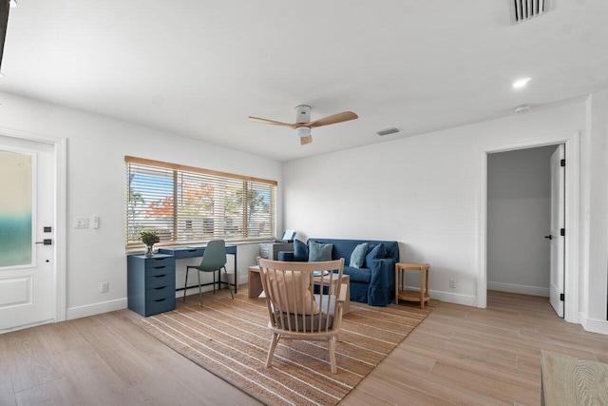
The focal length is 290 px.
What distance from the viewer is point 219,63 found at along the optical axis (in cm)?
254

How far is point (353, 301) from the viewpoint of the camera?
427 cm

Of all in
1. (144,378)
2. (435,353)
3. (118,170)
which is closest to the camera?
(144,378)

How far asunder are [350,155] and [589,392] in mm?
4729

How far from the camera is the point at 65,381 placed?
7.18 ft

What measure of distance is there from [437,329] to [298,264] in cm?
207

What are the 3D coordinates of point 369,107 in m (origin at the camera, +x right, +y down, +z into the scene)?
(0.80, -1.17, 3.53)

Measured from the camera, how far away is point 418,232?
4.61m

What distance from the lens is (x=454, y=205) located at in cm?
427

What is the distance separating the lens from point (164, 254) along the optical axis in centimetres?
407

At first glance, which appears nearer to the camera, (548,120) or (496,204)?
(548,120)

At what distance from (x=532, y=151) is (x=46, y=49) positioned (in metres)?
6.36

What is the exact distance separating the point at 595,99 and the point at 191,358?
16.1ft

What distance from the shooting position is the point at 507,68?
8.61 feet

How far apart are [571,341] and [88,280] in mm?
5449

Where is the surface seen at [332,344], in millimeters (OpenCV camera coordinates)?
(235, 1148, 2324)

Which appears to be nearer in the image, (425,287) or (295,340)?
(295,340)

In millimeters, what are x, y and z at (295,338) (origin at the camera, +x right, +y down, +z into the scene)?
(-65, 1094, 2324)

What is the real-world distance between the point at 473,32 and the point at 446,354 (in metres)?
2.68

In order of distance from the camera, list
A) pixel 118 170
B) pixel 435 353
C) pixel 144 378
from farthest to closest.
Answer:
pixel 118 170
pixel 435 353
pixel 144 378

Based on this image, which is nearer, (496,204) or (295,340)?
(295,340)

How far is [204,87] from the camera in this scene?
2.99 metres

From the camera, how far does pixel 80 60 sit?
2486 mm
